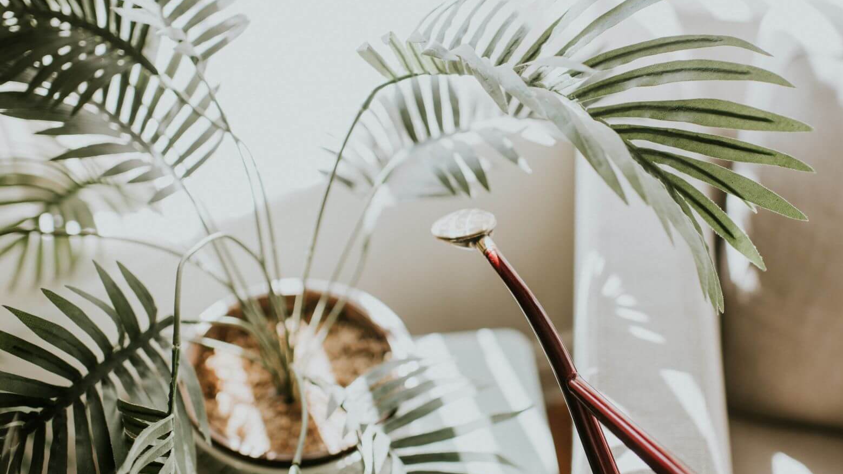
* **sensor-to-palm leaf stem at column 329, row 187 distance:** 824 millimeters
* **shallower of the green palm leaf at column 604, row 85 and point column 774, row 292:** the green palm leaf at column 604, row 85
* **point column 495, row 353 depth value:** 1133 millimeters
